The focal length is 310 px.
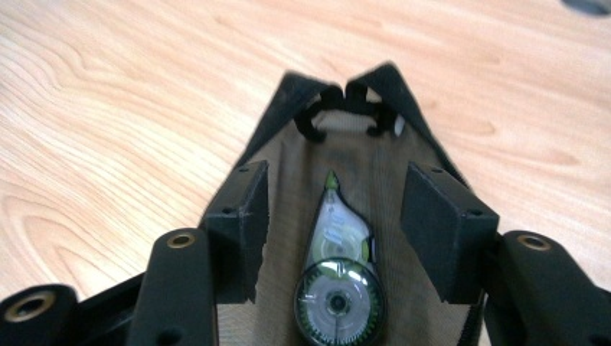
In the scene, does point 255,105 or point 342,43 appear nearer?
point 255,105

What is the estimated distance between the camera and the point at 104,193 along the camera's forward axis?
222mm

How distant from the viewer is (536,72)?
9.12 inches

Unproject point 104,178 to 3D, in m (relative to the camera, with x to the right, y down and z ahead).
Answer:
(-0.147, 0.004, 0.229)

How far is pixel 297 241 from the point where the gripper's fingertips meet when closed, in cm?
8.9

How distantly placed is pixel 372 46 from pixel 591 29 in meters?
0.169

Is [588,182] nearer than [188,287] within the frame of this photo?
No

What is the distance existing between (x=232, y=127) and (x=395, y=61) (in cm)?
13.9

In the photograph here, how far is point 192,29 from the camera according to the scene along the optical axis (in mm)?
294

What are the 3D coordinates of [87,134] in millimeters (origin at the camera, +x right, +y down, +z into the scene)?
(-174, -30, 248)

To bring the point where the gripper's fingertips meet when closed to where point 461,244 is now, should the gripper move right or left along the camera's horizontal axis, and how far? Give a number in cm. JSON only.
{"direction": "right", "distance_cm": 2.7}

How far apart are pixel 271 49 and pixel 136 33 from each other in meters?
0.140

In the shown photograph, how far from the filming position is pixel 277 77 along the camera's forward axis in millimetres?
256

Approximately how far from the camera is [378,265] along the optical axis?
7.11 inches

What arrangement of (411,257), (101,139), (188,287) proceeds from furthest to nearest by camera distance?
(101,139), (411,257), (188,287)

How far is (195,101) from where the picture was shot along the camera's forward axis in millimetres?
252

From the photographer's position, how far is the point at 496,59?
241 mm

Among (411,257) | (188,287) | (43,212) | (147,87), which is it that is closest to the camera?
(188,287)

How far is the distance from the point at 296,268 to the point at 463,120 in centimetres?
15.4

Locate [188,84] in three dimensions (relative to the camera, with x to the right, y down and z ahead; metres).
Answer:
(-0.098, -0.074, 0.262)

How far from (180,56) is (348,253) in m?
0.225

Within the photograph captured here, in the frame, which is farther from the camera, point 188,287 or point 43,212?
point 43,212

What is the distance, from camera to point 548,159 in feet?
0.658

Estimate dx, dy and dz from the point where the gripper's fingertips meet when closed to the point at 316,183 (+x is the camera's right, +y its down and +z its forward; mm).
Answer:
(-1, 1, 96)

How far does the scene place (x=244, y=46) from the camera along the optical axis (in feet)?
0.905

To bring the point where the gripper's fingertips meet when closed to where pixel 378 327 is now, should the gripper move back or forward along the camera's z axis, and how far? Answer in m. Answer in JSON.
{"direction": "forward", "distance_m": 0.043}

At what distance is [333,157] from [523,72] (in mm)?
159
